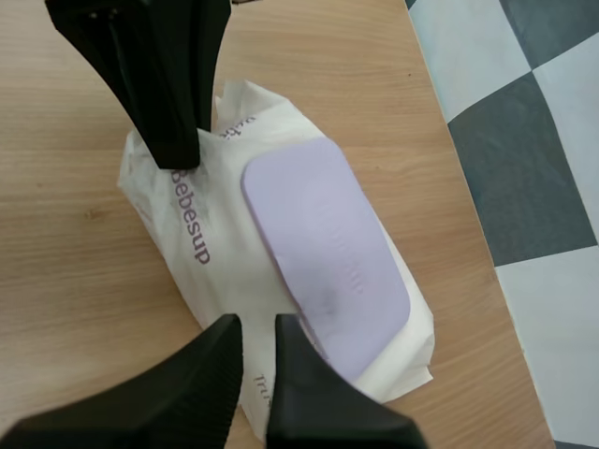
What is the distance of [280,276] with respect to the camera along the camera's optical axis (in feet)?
0.560

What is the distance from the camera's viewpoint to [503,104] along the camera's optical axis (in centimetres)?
33.2

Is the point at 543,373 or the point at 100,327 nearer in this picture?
the point at 100,327

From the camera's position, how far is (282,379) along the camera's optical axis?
2.80 inches

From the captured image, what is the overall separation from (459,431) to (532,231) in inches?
7.13

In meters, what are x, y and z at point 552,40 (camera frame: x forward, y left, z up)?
(0.294, -0.205, 0.153)

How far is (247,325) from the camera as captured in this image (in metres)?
0.173

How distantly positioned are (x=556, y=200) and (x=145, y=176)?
31.7cm

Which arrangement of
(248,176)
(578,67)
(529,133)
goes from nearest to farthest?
1. (248,176)
2. (578,67)
3. (529,133)

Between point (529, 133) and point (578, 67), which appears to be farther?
point (529, 133)

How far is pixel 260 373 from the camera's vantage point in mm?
172

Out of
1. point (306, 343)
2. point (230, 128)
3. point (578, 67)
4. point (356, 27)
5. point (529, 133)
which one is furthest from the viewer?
point (356, 27)

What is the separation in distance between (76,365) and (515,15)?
1.378ft

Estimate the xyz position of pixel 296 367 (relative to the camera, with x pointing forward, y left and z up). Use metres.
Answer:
(0.077, 0.001, -0.030)

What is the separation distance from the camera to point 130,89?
0.480ft

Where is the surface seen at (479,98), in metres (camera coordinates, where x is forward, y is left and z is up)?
(0.348, -0.172, 0.125)

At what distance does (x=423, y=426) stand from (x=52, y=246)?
0.916 feet

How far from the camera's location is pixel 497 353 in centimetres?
32.1

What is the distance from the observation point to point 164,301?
221 mm

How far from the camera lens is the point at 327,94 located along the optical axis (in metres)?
0.320

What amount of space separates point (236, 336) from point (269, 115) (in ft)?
0.438

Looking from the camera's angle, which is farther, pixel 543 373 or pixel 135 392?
pixel 543 373
